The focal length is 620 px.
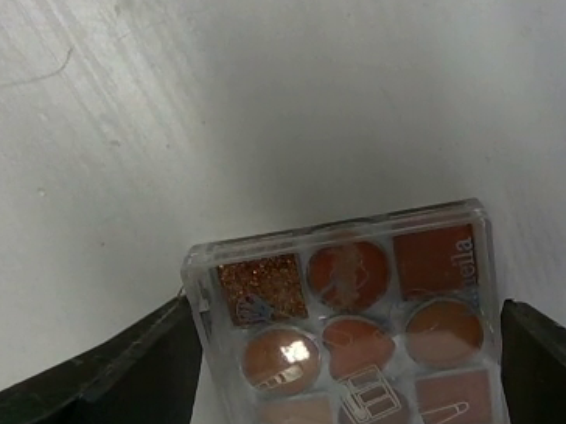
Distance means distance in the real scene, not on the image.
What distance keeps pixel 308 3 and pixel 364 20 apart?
12 mm

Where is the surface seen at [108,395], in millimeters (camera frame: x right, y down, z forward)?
(-25, 27, 91)

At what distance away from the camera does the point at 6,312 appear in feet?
0.510

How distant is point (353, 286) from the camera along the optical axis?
0.440ft

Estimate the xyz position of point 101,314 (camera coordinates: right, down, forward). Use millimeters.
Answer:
(-44, 25, 154)

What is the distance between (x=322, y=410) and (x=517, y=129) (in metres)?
0.079

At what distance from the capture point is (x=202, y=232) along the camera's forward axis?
0.472 ft

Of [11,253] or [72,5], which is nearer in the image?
[72,5]

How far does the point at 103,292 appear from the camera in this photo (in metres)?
0.151

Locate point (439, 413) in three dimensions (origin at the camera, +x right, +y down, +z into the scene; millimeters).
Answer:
(38, 49, 144)

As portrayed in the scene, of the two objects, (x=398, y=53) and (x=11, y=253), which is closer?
(x=398, y=53)

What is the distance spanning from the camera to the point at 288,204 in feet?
0.459

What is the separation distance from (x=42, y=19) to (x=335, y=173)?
0.221 ft

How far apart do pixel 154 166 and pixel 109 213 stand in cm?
1.6

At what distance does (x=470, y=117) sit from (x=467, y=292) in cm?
3.9

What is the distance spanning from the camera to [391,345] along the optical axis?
13.9cm

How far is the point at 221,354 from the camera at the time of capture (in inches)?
5.60

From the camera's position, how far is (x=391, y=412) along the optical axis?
0.474 feet

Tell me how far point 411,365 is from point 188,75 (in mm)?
82

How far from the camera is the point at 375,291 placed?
5.28 inches
